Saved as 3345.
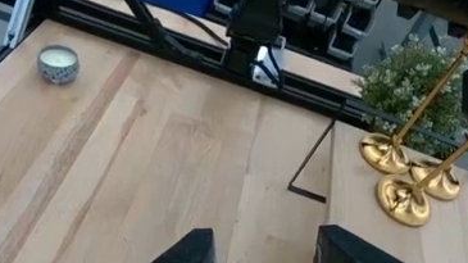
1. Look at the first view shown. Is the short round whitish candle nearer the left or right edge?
Left
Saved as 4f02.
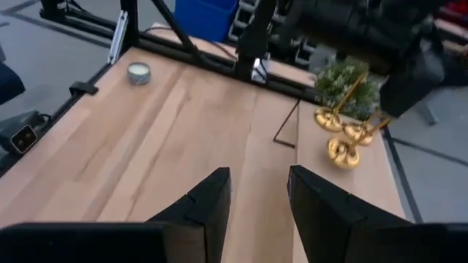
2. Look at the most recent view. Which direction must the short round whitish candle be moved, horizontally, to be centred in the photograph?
Right
